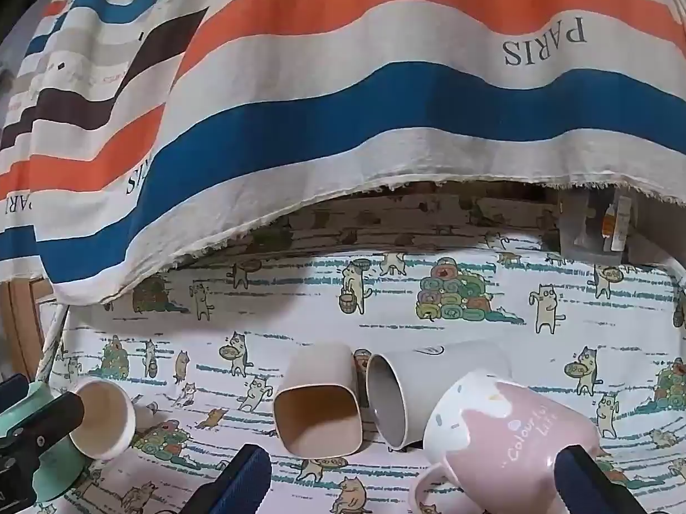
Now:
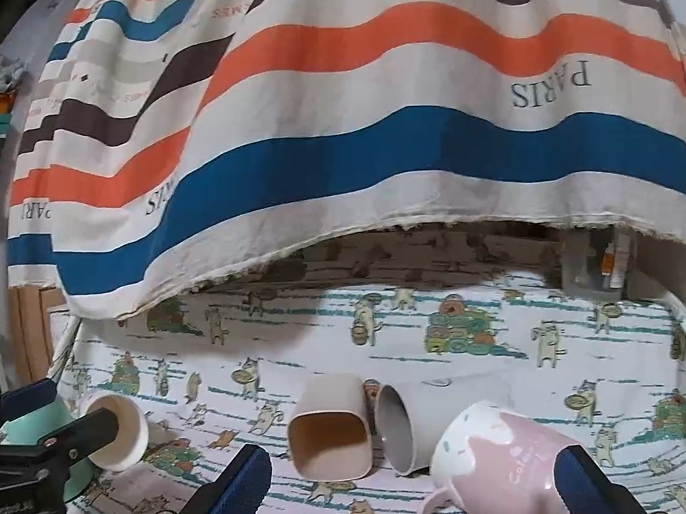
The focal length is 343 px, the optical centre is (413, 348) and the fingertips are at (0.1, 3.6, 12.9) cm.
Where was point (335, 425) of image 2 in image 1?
[324, 398]
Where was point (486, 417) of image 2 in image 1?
[482, 388]
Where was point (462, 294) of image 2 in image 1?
[455, 257]
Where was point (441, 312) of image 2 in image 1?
[433, 277]
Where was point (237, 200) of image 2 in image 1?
[215, 168]
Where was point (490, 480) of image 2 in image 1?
[487, 456]
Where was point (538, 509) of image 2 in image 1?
[539, 488]
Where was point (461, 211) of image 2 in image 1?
[451, 170]
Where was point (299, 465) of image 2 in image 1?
[288, 442]
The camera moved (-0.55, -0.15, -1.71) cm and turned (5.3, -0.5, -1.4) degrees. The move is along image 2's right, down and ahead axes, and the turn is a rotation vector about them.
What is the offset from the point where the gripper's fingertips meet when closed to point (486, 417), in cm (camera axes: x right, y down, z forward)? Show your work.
Same point in image 1: (482, 388)
Lens distortion: small
Corrected for the turn = (482, 388) rotated by (-5.3, 0.5, 1.4) degrees = (485, 422)
Shift in y = 422 - 417 = 5 px, too small to triangulate
Depth: about 22.4 cm
Right of the camera: about 4.9 cm
Down from the camera: about 4.7 cm
Offset = (right, down, depth) - fingertips = (4.9, 4.7, 22.4) - (0.1, 3.6, 12.9) = (4.8, 1.1, 9.5) cm
Between the fingers? no
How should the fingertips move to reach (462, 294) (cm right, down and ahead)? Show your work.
Same point in image 1: (455, 257)
Lens distortion: small
Corrected for the turn = (455, 257) rotated by (-5.3, 0.5, 1.4) degrees = (459, 291)
Shift in x = 459 - 462 = -3 px, too small to triangulate
Depth: about 35.3 cm
Right of the camera = (x - centre x) * depth / focal length = (462 - 413) * 35.3 / 343 = 5.0 cm
Down from the camera = (y - centre y) * depth / focal length = (294 - 348) * 35.3 / 343 = -5.6 cm
Offset = (right, down, depth) - fingertips = (5.0, -5.6, 35.3) - (0.1, 3.6, 12.9) = (4.9, -9.2, 22.4) cm
Between the fingers? no
